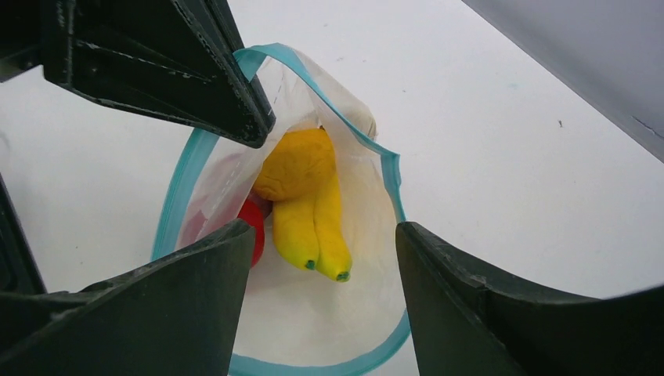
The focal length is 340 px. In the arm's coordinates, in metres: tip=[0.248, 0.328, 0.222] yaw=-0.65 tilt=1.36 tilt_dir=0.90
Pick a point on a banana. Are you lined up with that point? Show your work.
Banana: at (340, 266)
Going straight down, the gripper lands at: (309, 304)
Offset right in the picture ≈ 0.021 m
Offset up in the picture ≈ 0.012 m
Picture right, in the arm's axes = (cos(yaw), sin(yaw)) = (cos(-0.65), sin(-0.65)) = (0.796, -0.605)
Picture up, in the arm's axes = (-sin(yaw), cos(yaw)) = (0.605, 0.796)
Move = offset right · picture right + offset up · picture up = 0.021 · (0.796, -0.605) + 0.012 · (0.605, 0.796) = (0.024, -0.003) m
Target = tip + move = (0.248, 0.328) + (0.024, -0.003) = (0.272, 0.325) m
Distance to move = √(0.024² + (-0.003)²) = 0.024 m
Lined up (within 0.02 m)? 0.024 ≥ 0.02, so no
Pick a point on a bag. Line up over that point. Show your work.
Bag: at (321, 327)
Going straight down, the gripper lands at: (309, 304)
Offset right in the picture ≈ 0.013 m
Offset up in the picture ≈ -0.022 m
Picture right, in the arm's axes = (cos(yaw), sin(yaw)) = (cos(-0.65), sin(-0.65)) = (0.796, -0.605)
Picture up, in the arm's axes = (-sin(yaw), cos(yaw)) = (0.605, 0.796)
Move = offset right · picture right + offset up · picture up = 0.013 · (0.796, -0.605) + (-0.022) · (0.605, 0.796) = (-0.003, -0.025) m
Target = tip + move = (0.248, 0.328) + (-0.003, -0.025) = (0.245, 0.303) m
Distance to move = √((-0.003)² + (-0.025)²) = 0.025 m
Already lined up (within 0.02 m)? 0.025 ≥ 0.02, so no
